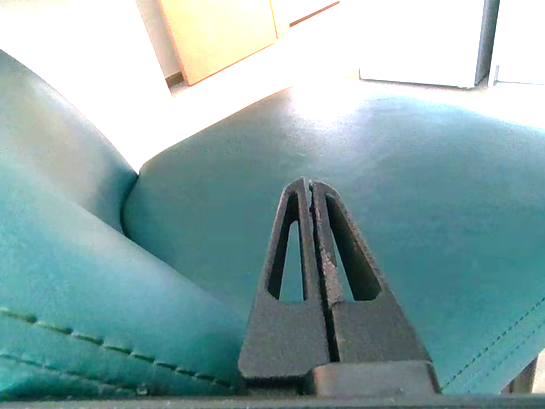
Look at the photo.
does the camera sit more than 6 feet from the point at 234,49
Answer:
Yes
